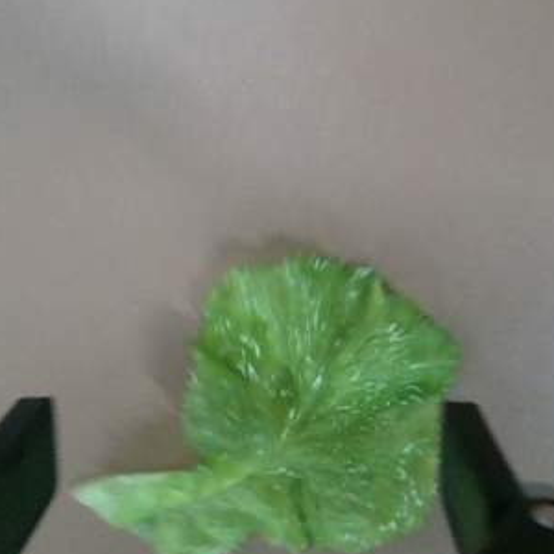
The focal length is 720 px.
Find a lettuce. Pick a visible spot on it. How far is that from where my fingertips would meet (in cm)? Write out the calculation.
Where the fingertips would meet: at (247, 446), depth ≈ 16.4 cm
Lettuce: at (320, 375), depth ≈ 29.7 cm
Ahead = object depth − fingertip depth = 29.7 − 16.4 = 13.3 cm
Right of the fingertips ≈ 2.2 cm
Down from the fingertips ≈ 2.1 cm
Distance = √(ahead² + right² + down²) = √(13.3² + 2.2² + 2.1²) = 13.6 cm
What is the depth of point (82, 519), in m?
0.31
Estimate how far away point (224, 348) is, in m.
0.30
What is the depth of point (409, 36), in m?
0.29
